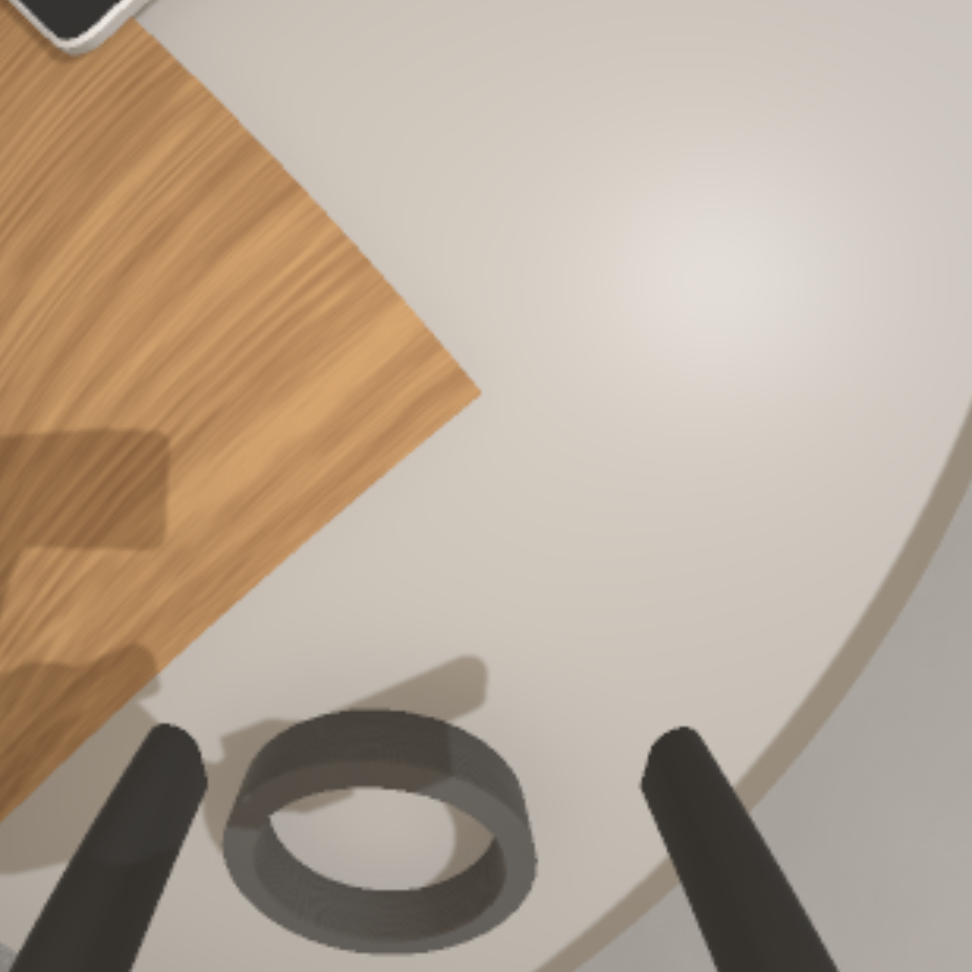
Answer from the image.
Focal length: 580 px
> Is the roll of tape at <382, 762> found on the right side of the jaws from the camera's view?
no
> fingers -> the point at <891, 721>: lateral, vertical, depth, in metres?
0.252 metres right / 0.103 metres down / 0.107 metres forward
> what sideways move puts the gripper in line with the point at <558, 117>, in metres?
0.033 metres right
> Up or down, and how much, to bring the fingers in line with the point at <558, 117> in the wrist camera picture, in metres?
0.132 metres up
